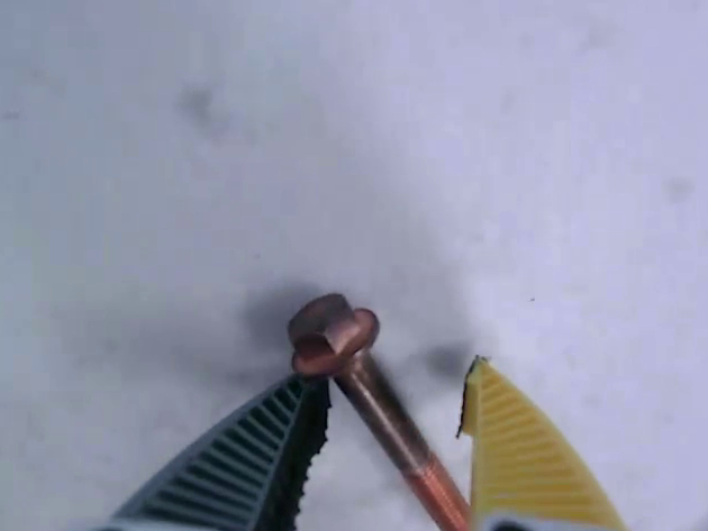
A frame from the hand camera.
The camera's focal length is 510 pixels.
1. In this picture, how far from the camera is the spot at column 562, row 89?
11.4 centimetres
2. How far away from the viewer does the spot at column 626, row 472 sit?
14.9 centimetres
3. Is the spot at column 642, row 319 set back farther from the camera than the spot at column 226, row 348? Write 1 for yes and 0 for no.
1
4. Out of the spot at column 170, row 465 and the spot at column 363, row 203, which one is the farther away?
the spot at column 363, row 203
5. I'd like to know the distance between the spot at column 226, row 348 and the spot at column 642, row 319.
10.8 centimetres
